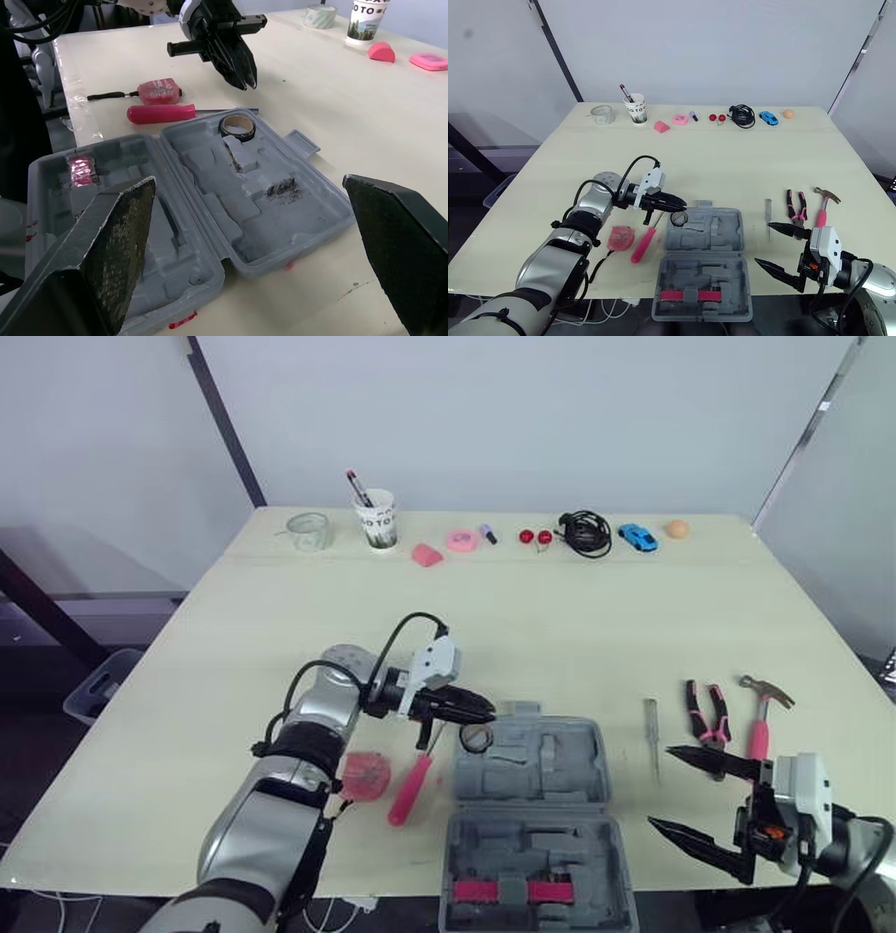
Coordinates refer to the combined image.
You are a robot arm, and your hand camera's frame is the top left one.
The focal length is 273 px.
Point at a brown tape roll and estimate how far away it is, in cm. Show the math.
Position in the image: (236, 134)
Edge pixels: (220, 129), (255, 129)
Span in pixels = 255 - 220 = 35 px
True span ≈ 4.1 cm
Depth = focal length * true span / span in pixels = 273 * 4.1 / 35 = 32.0 cm
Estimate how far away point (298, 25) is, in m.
0.69
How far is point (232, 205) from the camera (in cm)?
24.4
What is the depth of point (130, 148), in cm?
29.7
